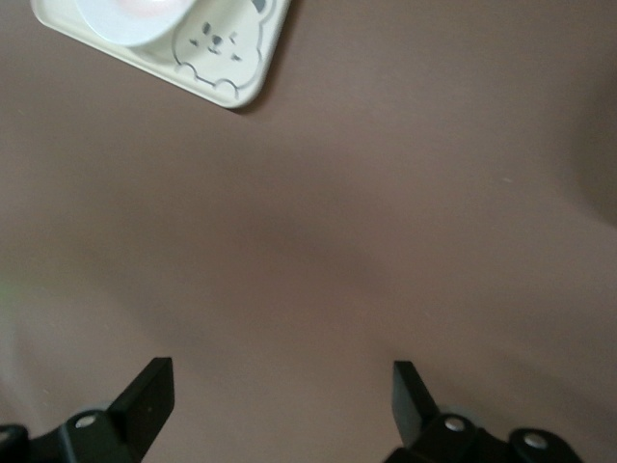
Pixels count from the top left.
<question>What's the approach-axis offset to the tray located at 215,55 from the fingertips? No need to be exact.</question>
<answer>22 centimetres</answer>
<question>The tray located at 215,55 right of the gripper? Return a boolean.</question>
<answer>False</answer>
